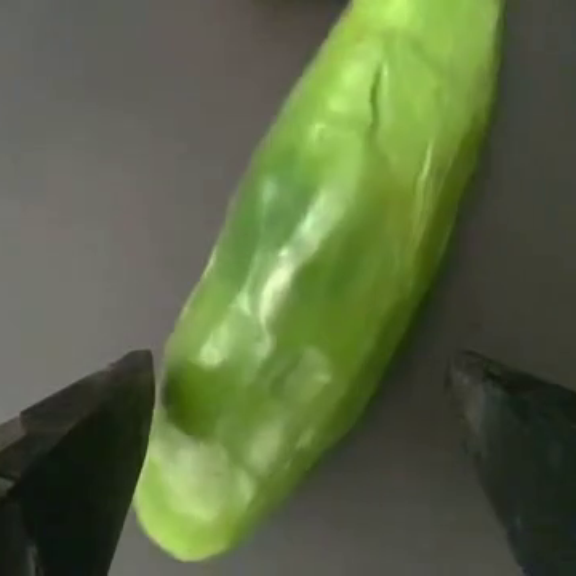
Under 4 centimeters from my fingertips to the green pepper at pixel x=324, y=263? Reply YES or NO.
YES

